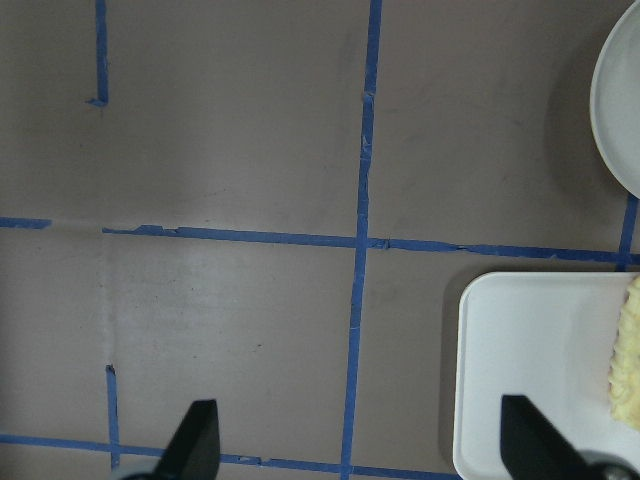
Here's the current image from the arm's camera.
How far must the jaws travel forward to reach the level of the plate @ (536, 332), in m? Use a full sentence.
The axial distance from the jaws to the plate @ (536, 332) is 0.274 m.
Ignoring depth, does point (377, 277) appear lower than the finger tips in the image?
No.
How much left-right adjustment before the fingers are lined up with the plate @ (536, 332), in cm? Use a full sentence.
In the left-right direction, the plate @ (536, 332) is displaced from the claw by 18.9 cm to the right.
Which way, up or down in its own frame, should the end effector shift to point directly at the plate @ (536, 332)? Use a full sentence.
In gripper coordinates, pointing straight at the plate @ (536, 332) requires the gripper to move down.
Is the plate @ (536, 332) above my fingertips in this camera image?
Yes.
